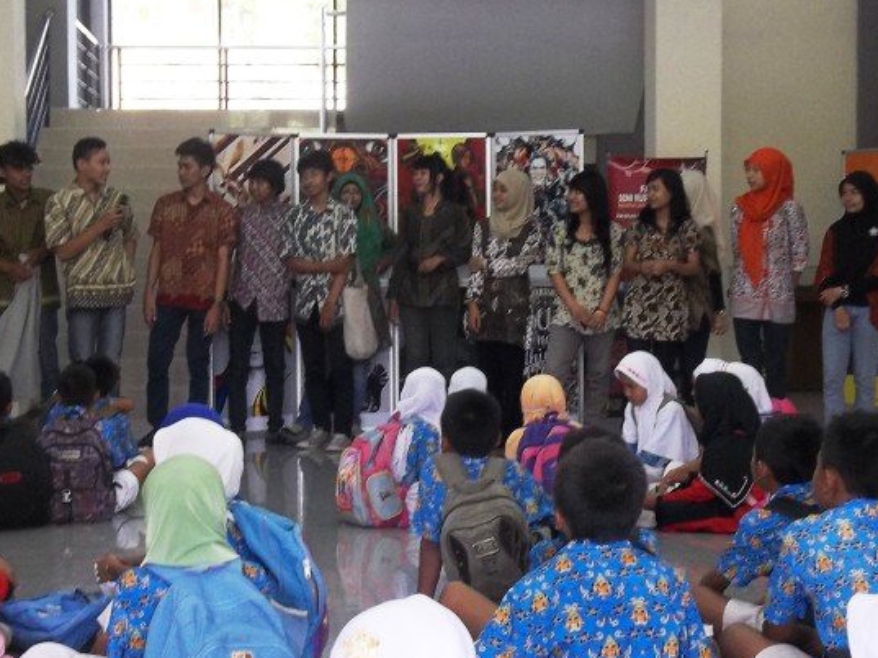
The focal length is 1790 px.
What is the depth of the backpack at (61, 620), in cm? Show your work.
Endpoints: (0, 612), (105, 612)
Real size ≈ 28.2 cm
Size in the image = 105 - 0 = 105 px
Distance from the camera = focal length * real size / size in the image = 1790 * 28.2 / 105 = 480.7 cm
